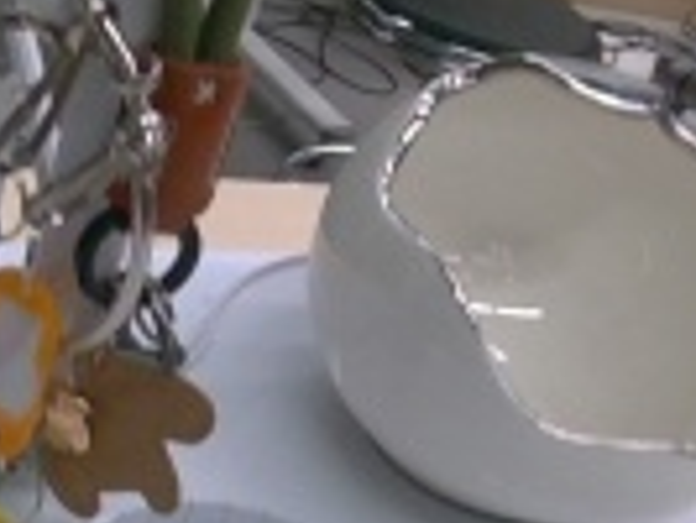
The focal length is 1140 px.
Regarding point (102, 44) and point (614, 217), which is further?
point (614, 217)

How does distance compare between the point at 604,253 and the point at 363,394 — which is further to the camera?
the point at 604,253

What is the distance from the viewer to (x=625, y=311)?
1.247ft

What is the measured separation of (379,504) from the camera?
32.2 centimetres

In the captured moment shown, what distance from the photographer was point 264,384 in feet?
1.138

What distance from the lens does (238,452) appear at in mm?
317

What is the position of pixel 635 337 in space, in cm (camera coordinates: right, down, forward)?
(8.7, 2.5, 37.7)

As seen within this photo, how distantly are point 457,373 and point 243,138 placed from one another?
1.677 m

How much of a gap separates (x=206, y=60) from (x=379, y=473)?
16.0cm

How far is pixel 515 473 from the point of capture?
294 millimetres

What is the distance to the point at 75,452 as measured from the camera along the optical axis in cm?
26.0

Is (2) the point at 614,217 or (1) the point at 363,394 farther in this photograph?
(2) the point at 614,217

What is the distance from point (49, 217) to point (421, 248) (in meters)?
0.097

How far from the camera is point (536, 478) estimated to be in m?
0.293

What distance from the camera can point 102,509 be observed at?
28.2 cm

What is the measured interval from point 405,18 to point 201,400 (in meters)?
1.150

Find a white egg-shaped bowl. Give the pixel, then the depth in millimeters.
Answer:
(573, 290), 388 millimeters

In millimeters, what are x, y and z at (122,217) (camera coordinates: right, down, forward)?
(-45, -9, 225)
